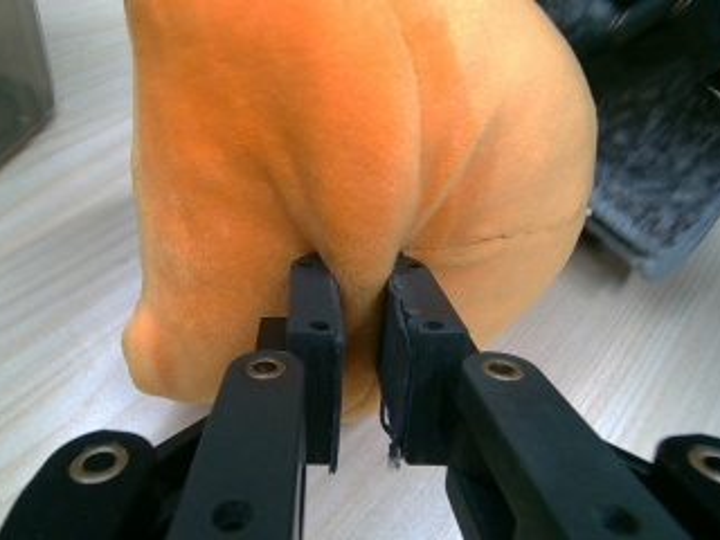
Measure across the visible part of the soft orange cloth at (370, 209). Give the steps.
True size ≈ 10.8 cm
Edge pixels: (138, 209), (583, 209)
Apparent size = 583 - 138 = 445 px
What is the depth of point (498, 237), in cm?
11.7
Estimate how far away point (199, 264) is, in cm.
10.0
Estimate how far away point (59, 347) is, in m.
0.159
